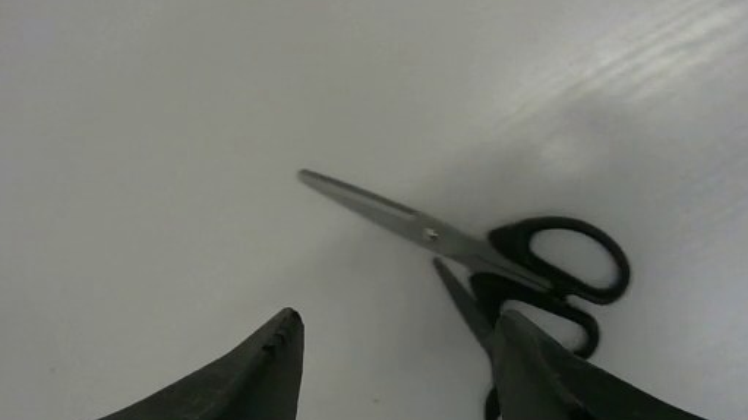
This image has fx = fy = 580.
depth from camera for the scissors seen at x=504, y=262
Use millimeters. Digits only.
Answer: 252
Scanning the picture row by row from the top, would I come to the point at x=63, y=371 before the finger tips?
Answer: no
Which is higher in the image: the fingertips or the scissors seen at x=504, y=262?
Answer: the scissors seen at x=504, y=262
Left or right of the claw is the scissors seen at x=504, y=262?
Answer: right
